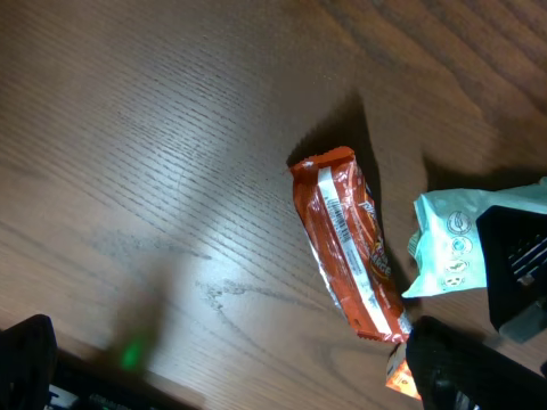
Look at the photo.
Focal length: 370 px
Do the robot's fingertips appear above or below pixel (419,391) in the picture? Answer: The robot's fingertips appear above pixel (419,391) in the picture.
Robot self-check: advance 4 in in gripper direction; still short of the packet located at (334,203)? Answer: Yes
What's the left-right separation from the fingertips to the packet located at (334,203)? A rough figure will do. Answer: The left/right displacement of the packet located at (334,203) relative to the tool tip is 3 in to the right.
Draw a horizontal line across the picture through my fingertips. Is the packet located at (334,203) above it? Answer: Yes.
